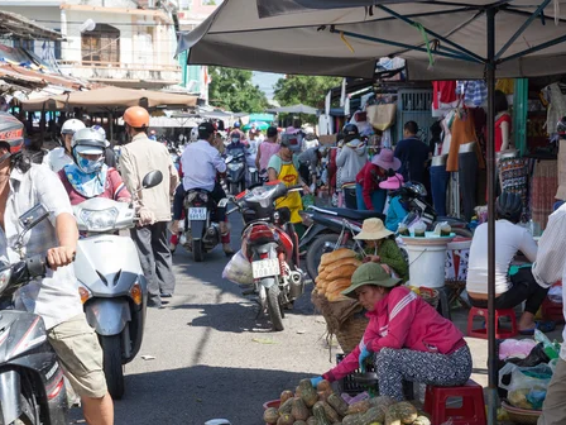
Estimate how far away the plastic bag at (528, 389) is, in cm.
596.9
